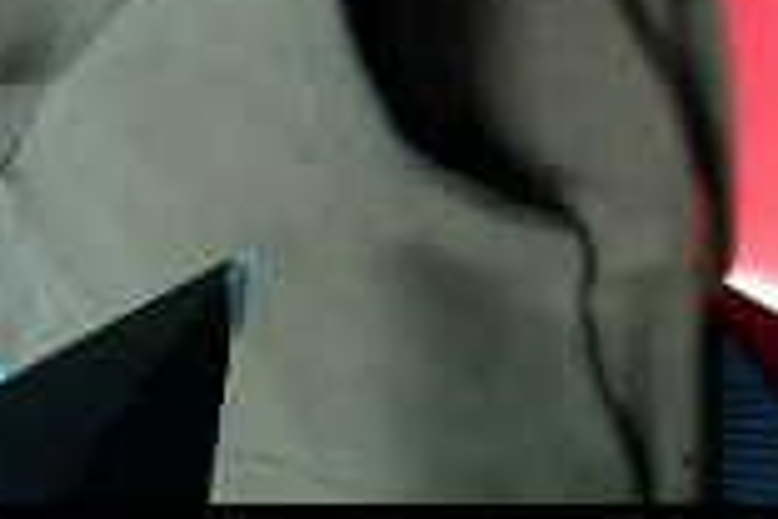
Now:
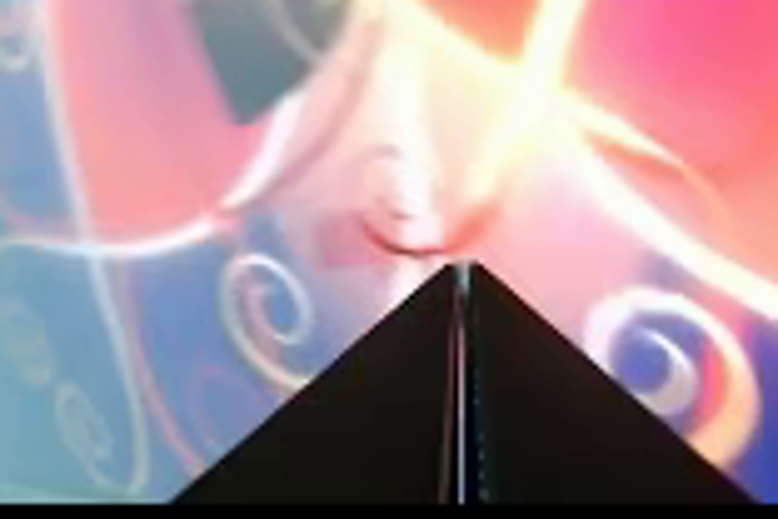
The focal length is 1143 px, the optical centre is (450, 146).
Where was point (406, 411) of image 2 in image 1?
on the gripper
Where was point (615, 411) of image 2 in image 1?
on the gripper
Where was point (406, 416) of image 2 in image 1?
on the gripper
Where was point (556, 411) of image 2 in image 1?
on the gripper
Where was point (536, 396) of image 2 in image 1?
on the gripper
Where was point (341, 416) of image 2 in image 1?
on the gripper
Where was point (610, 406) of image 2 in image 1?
on the gripper
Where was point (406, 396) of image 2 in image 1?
on the gripper
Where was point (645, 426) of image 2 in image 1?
on the gripper
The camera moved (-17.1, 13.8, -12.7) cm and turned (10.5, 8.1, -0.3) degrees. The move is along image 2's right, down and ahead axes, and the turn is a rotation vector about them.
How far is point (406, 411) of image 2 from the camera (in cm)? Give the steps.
Same point in image 1: it moves with the camera, so can't triangulate
Estimated depth ≈ 14.1 cm
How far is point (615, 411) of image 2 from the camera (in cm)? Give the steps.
Same point in image 1: it moves with the camera, so can't triangulate
Estimated depth ≈ 14.1 cm
